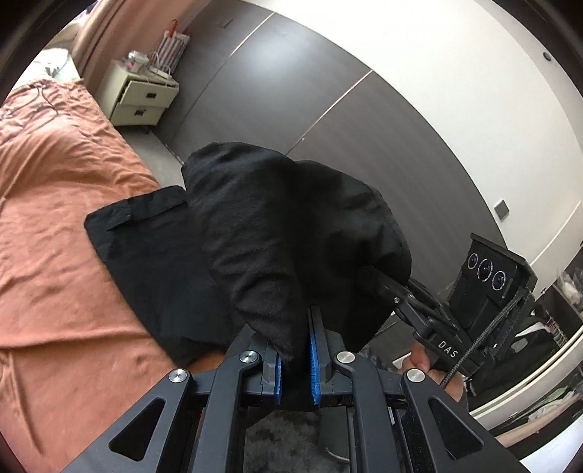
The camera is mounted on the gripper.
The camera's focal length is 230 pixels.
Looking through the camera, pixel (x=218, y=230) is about 97 mm away.
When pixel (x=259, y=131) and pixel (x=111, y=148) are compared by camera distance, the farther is pixel (x=259, y=131).
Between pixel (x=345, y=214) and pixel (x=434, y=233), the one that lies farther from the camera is pixel (x=434, y=233).
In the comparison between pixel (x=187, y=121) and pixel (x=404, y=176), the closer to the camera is pixel (x=404, y=176).
